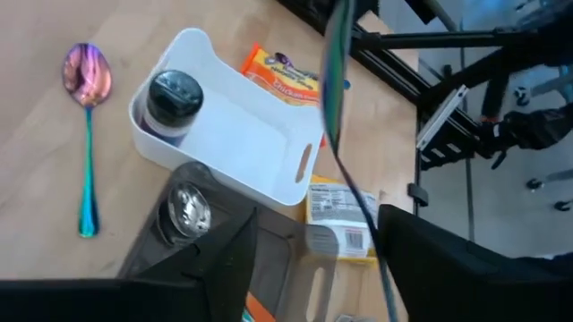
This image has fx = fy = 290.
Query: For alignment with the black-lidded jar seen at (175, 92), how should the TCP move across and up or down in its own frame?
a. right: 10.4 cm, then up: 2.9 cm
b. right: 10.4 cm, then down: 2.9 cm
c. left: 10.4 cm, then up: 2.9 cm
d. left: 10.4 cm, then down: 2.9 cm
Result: c.
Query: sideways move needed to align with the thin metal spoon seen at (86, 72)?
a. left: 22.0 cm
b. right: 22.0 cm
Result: a.
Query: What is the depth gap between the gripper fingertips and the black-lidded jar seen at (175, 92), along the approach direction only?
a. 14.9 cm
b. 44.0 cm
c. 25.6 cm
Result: a.
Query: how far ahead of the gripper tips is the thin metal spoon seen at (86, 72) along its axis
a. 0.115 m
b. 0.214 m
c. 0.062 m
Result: b.
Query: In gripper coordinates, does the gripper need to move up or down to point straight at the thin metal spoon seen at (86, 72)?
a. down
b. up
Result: b.
